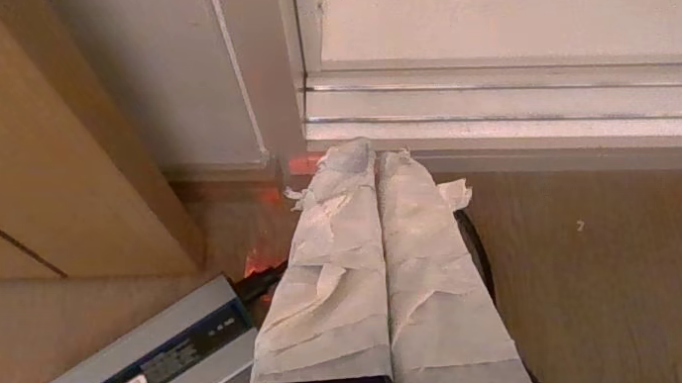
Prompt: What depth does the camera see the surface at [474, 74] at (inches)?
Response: 30.1 inches.

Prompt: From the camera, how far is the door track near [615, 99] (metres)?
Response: Maybe 0.751 metres.

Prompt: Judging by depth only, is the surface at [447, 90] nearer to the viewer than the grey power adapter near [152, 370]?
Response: no

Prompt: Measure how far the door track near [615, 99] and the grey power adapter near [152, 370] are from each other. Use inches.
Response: They're about 23.1 inches apart.

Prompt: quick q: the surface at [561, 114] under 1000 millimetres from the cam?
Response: yes

